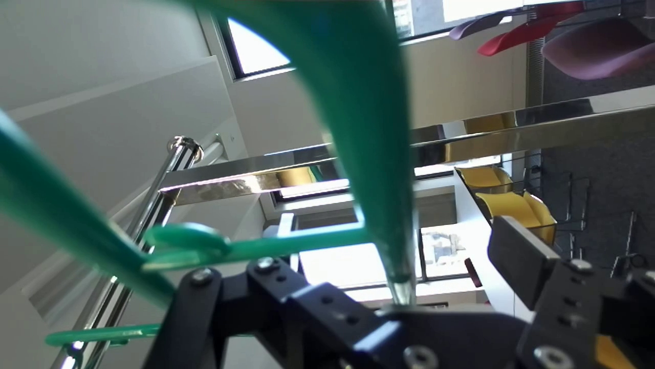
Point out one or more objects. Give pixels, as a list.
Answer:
- green hanger [368,143]

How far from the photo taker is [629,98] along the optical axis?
258 millimetres

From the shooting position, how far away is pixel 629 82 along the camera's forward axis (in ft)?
6.369

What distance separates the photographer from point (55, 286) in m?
1.081

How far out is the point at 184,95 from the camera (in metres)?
1.950

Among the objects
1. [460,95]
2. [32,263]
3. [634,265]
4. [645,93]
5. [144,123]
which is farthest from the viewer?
[460,95]

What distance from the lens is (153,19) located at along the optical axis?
2385 mm

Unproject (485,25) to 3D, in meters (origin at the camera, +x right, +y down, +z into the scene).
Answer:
(1.048, -1.015, 2.251)

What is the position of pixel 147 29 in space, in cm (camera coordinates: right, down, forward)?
(-115.0, -101.4, 230.1)

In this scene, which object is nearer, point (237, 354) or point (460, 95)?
point (237, 354)

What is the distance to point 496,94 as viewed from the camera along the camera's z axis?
10.676 ft

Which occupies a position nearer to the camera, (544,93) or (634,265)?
(634,265)

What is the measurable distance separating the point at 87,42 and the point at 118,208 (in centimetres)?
98.4

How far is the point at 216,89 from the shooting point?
92.30 inches

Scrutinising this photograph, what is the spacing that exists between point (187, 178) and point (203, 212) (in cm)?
180.8

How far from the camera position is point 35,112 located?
109.1 cm

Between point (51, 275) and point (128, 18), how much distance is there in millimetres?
1692

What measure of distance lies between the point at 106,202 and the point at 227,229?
1.011 meters
